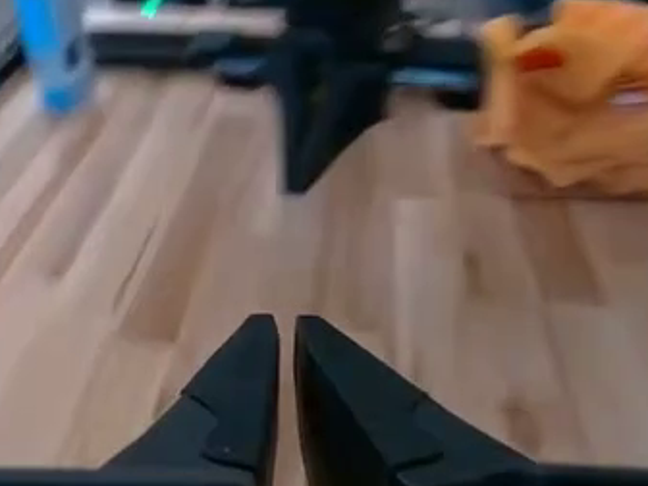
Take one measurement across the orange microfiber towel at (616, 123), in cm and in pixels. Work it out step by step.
Actual size ≈ 14.7 cm
Edges: (610, 194), (629, 2)
Size in pixels = √((629 - 610)² + (194 - 2)²) = 193 px
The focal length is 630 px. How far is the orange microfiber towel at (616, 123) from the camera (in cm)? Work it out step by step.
Distance = focal length · actual size / size in pixels = 630 · 14.7 / 193 = 48.0 cm
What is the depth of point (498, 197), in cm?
48.6
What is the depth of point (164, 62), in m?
0.694
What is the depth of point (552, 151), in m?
0.468
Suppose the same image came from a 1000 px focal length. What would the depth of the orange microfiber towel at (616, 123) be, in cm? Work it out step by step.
Distance = focal length · actual size / size in pixels = 1000 · 14.7 / 193 = 76.2 cm
